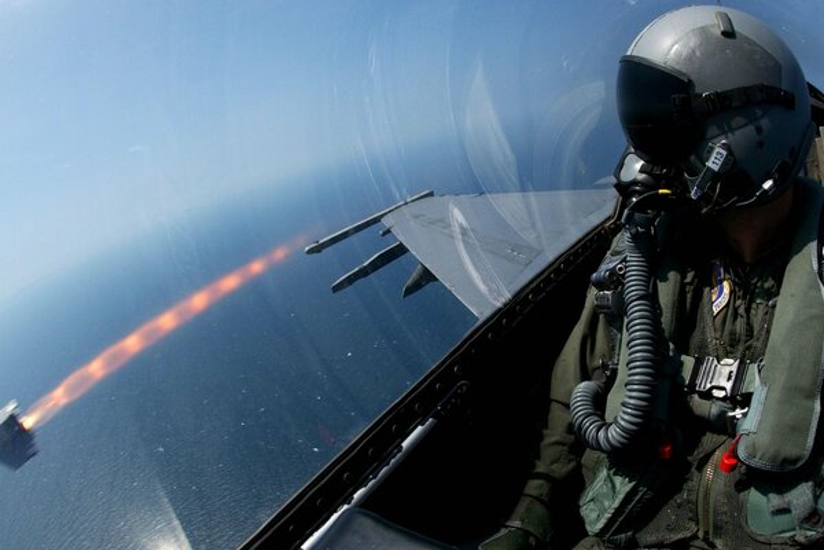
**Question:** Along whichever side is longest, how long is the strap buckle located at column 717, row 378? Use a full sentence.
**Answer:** The overall length of the strap buckle located at column 717, row 378 works out to 9.0 cm.

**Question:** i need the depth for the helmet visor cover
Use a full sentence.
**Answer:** The z-distance from the camera to the helmet visor cover is 105.4 cm.

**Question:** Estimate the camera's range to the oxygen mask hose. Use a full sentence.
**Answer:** The range from the camera to the oxygen mask hose is 113.1 cm.

